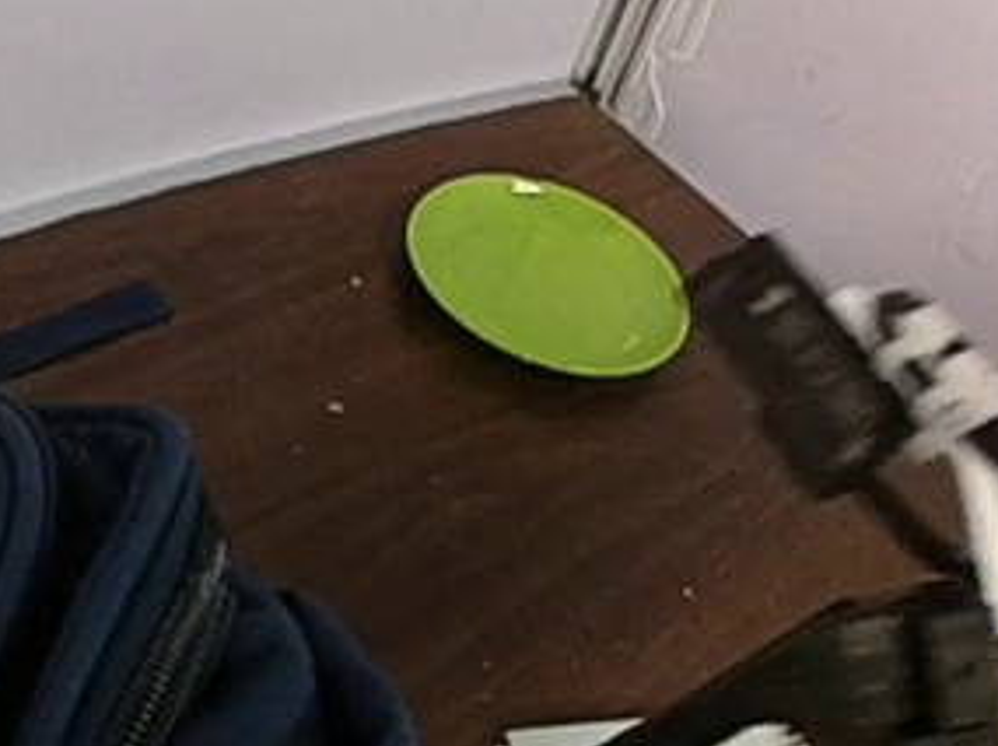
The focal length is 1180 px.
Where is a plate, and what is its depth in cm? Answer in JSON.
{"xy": [548, 274], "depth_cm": 60.0}
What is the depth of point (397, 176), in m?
0.63
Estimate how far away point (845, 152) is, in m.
0.69
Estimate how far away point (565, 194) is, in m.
0.63
